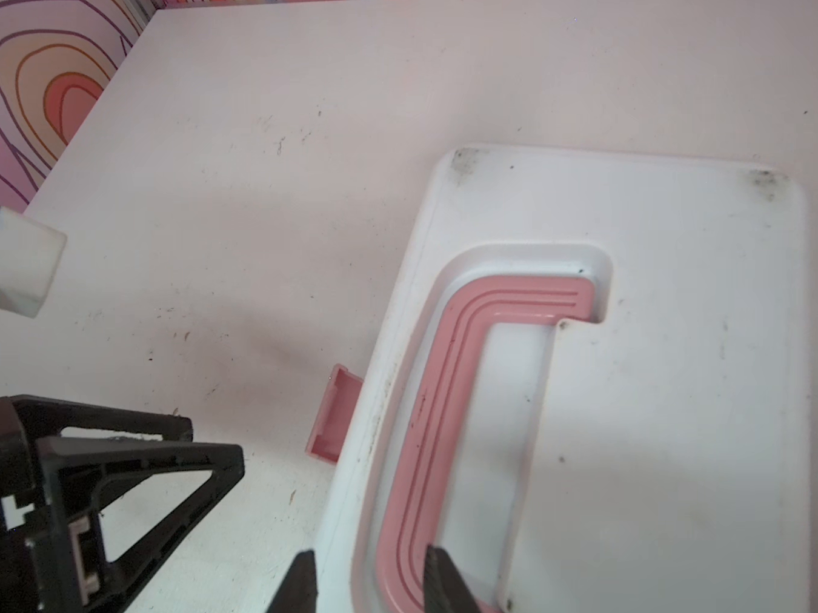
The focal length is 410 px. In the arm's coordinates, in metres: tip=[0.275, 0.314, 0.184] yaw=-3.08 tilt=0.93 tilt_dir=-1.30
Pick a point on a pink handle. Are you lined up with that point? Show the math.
Pink handle: at (434, 419)
Where the gripper would land if lowered vertically: (404, 560)
Error right in the picture ~ 0.015 m
Error up in the picture ~ 0.048 m
Picture right, in the arm's axes = (cos(yaw), sin(yaw)) = (cos(-3.08), sin(-3.08)) = (-0.998, -0.062)
Picture up, in the arm's axes = (-sin(yaw), cos(yaw)) = (0.062, -0.998)
Move = error right * picture right + error up * picture up = 0.015 * (-0.998, -0.062) + 0.048 * (0.062, -0.998) = (-0.012, -0.049) m
Goal = tip + move = (0.275, 0.314) + (-0.012, -0.049) = (0.263, 0.265) m
Length of the move = sqrt((-0.012)**2 + (-0.049)**2) = 0.050 m
Lined up (within 0.02 m)? 0.050 >= 0.02, so no
